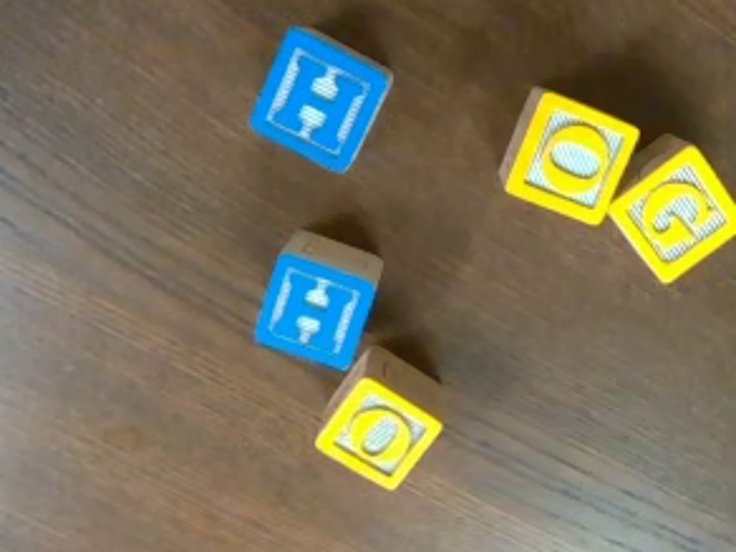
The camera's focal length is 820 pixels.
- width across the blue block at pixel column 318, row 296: 30 millimetres
